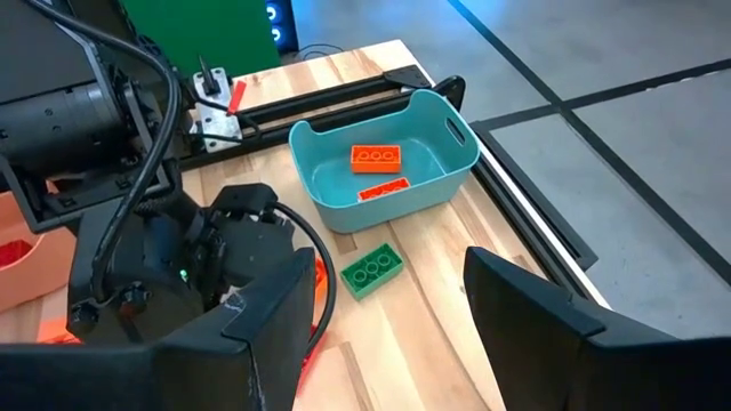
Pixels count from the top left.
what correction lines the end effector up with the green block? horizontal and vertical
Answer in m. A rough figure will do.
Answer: 0.00 m to the left, 0.16 m down.
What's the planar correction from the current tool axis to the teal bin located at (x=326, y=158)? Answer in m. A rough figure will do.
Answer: 0.06 m to the left, 0.07 m down.
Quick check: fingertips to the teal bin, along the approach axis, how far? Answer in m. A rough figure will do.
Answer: ~0.40 m.
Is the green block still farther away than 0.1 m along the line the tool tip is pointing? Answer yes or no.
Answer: Yes.
